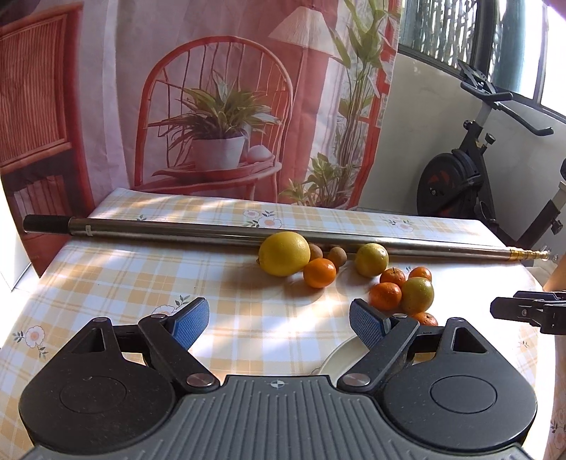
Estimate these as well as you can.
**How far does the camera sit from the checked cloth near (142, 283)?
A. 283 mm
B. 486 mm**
A

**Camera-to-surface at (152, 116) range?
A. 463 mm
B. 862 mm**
A

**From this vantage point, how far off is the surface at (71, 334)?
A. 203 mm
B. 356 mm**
A

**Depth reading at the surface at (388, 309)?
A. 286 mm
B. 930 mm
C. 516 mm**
A

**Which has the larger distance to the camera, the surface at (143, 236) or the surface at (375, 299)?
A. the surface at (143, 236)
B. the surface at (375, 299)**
A

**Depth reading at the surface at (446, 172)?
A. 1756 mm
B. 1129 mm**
B

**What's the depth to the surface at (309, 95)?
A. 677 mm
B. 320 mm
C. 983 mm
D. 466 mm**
A

